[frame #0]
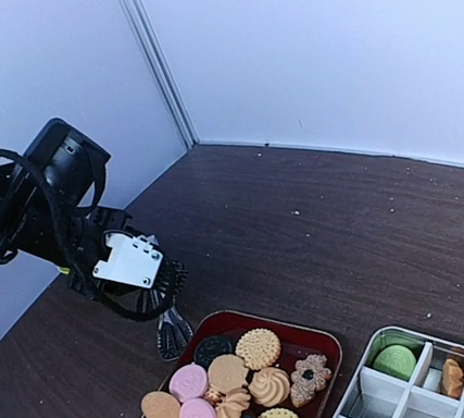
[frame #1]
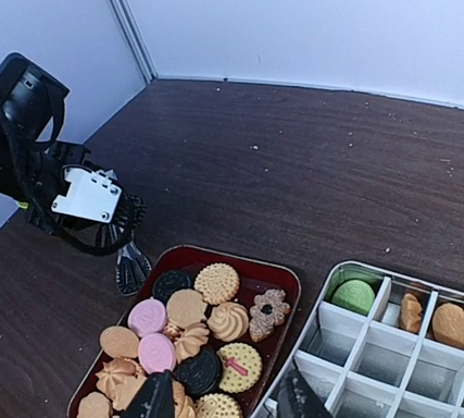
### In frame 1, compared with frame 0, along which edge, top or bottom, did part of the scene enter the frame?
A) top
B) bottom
B)

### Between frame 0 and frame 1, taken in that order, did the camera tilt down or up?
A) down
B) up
A)

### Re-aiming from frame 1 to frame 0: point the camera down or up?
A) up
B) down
A)

